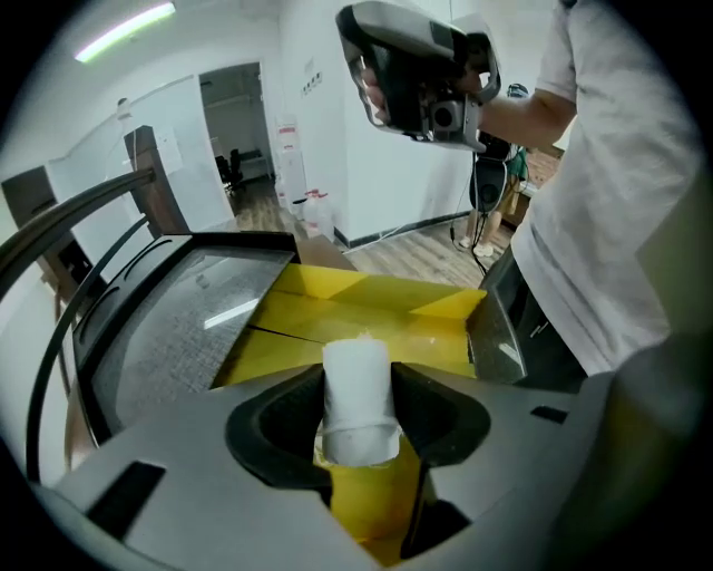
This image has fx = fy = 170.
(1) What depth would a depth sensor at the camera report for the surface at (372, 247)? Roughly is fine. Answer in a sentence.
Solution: Its depth is about 1.8 m.
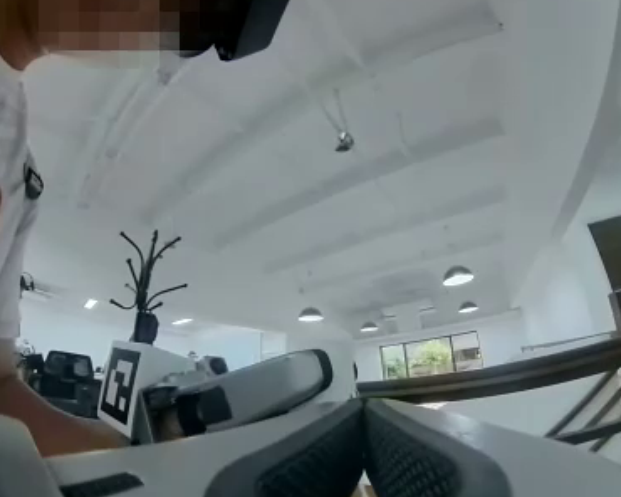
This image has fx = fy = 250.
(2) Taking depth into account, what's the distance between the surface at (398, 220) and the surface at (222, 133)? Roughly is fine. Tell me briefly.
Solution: 3.7 m or so.
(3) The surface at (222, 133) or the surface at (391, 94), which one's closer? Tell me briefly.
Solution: Should be the surface at (391, 94).
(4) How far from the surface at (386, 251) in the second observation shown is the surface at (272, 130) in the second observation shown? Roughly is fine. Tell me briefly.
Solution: Roughly 3.9 m.
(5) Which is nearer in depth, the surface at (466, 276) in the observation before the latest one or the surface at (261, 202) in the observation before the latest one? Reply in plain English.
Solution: Should be the surface at (466, 276) in the observation before the latest one.
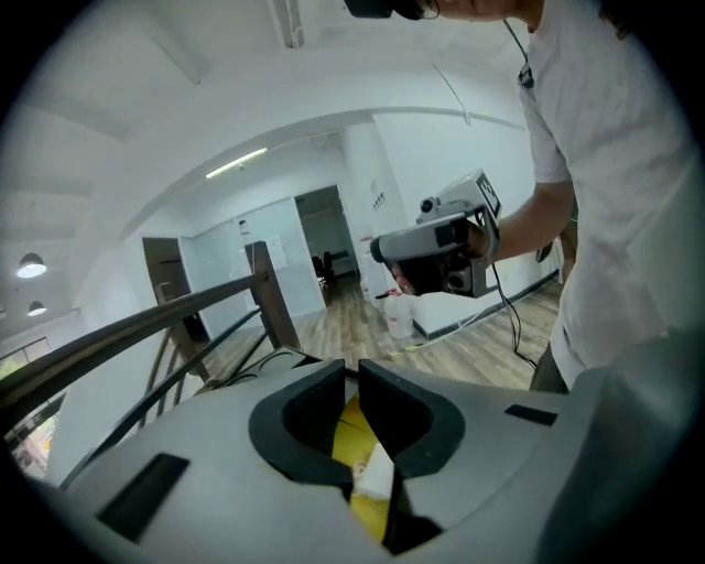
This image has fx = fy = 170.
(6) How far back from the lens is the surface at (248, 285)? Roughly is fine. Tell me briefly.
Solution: Maybe 1.0 m.
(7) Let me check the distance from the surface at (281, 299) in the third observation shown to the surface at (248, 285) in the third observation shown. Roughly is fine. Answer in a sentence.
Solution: My estimate is 0.6 m.
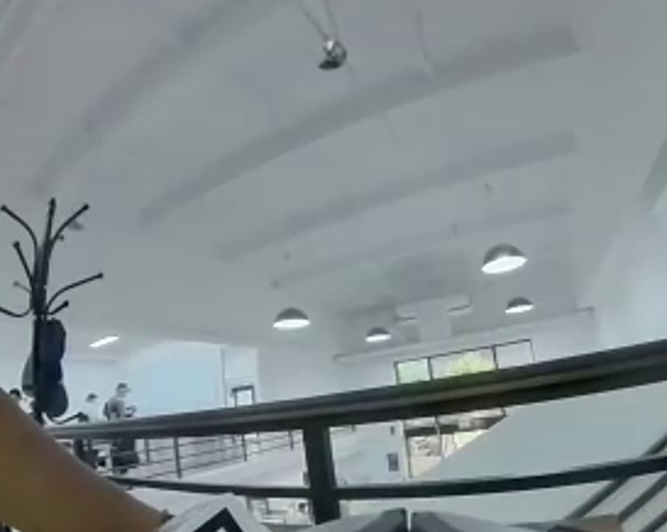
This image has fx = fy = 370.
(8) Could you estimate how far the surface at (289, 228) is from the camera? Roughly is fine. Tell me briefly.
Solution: Around 6.2 m.
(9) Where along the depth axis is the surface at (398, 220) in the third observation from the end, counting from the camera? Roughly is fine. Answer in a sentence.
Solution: The surface at (398, 220) in the third observation from the end sits about 5.1 m away.
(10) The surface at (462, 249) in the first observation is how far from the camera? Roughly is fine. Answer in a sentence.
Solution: That's 1.8 m.
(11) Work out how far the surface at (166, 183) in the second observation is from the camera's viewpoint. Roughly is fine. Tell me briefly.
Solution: Looks like 4.2 m.
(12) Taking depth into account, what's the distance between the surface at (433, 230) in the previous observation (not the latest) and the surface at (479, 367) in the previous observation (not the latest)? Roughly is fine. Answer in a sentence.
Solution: My estimate is 1.5 m.
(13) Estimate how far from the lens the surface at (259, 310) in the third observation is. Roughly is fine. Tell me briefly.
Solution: 1.1 m.
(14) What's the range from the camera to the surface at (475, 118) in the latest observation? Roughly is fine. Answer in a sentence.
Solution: It's 4.1 m away.
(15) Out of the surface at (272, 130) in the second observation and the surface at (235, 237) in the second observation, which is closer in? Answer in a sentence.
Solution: The nearer one is the surface at (272, 130) in the second observation.
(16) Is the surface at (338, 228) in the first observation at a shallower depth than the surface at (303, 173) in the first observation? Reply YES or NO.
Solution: YES
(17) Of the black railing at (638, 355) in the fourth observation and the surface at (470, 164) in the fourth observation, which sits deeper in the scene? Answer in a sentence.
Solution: The more distant is the surface at (470, 164) in the fourth observation.
